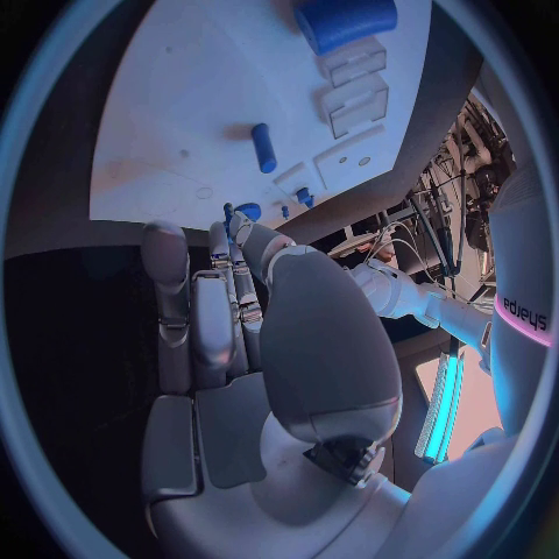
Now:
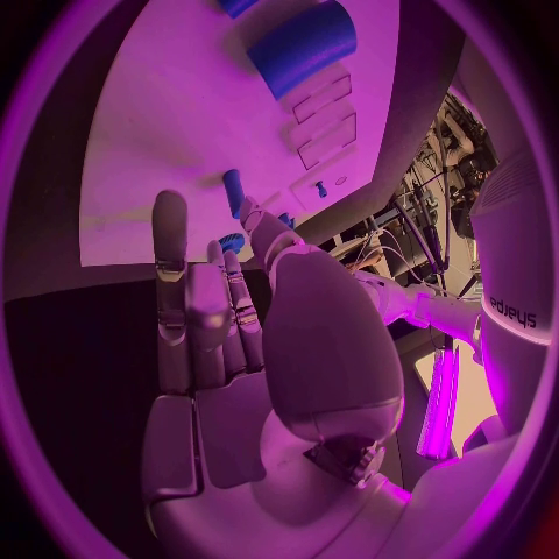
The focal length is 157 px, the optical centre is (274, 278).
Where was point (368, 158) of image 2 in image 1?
[392, 143]
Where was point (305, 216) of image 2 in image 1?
[324, 195]
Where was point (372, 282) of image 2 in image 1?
[385, 272]
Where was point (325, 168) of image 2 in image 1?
[351, 144]
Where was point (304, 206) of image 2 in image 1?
[325, 184]
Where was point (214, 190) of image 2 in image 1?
[242, 144]
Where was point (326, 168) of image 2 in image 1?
[352, 144]
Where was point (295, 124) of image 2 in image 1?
[329, 88]
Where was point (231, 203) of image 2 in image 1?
[259, 155]
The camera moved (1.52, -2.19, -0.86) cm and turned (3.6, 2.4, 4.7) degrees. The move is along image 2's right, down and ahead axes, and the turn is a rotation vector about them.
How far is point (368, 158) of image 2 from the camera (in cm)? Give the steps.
Match in image 1: (392, 143)
Lens distortion: too large to triangulate
Depth ≈ 21.0 cm
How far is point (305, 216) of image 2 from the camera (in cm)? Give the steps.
Match in image 1: (324, 195)
Lens distortion: too large to triangulate
Depth ≈ 34.0 cm
